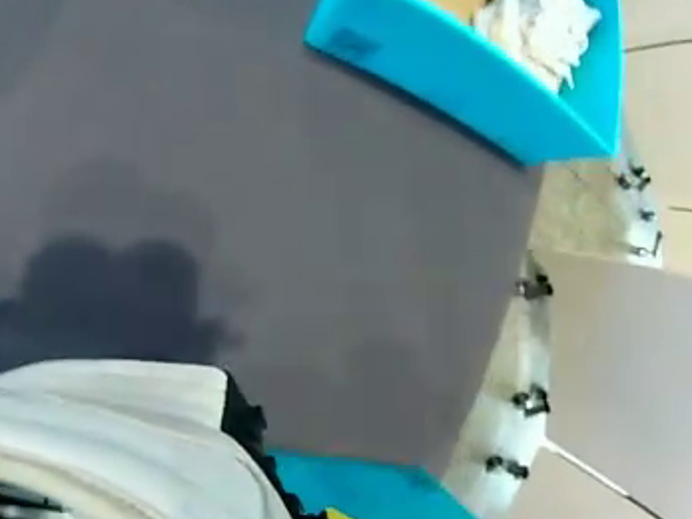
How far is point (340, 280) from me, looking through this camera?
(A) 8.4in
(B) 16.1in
(B)

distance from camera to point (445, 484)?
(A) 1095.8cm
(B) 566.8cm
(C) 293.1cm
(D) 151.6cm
(D)

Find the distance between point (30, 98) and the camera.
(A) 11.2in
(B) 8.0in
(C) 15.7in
(A)

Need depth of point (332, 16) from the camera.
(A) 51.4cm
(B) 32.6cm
(B)

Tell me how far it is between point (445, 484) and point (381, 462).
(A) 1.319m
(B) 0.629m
(A)

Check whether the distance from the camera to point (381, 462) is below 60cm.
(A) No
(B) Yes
(B)

